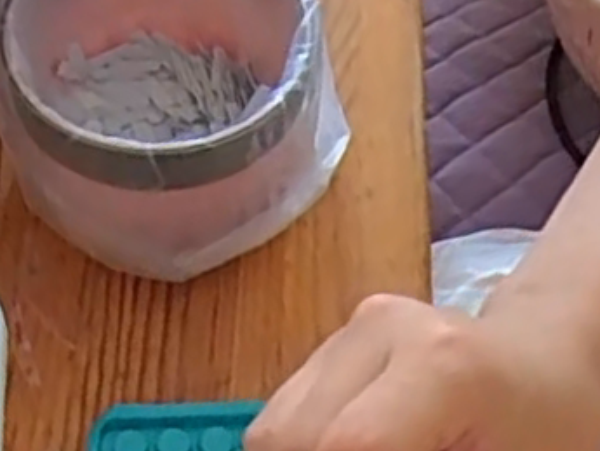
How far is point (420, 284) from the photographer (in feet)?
1.495

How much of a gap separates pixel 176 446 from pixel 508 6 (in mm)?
383

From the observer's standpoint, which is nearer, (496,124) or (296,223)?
(296,223)

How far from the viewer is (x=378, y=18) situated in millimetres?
519

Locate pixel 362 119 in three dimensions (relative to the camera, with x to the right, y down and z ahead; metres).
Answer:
(0.027, -0.047, 0.487)

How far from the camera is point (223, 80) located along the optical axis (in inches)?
18.31

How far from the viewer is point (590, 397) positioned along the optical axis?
29.2cm

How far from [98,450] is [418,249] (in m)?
0.156

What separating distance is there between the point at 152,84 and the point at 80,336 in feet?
0.389

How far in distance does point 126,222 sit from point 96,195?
0.050 feet

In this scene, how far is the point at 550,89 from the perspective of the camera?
0.619m

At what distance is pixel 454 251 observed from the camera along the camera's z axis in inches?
20.84

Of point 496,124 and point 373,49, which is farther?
point 496,124

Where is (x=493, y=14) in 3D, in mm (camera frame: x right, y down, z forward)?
(115, -126, 663)

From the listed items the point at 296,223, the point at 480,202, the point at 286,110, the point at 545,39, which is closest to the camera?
the point at 286,110

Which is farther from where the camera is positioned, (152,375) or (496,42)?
(496,42)

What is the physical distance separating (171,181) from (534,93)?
29.8 cm

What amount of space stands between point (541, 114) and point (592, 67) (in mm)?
57

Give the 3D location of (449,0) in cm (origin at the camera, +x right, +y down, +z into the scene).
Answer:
(9.1, -13.7, 67.6)

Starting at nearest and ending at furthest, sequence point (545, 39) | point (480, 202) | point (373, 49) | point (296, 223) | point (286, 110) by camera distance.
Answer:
point (286, 110)
point (296, 223)
point (373, 49)
point (480, 202)
point (545, 39)

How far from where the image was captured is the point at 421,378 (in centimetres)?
24.8

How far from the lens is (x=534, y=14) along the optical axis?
657 mm

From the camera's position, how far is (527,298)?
31.5 cm
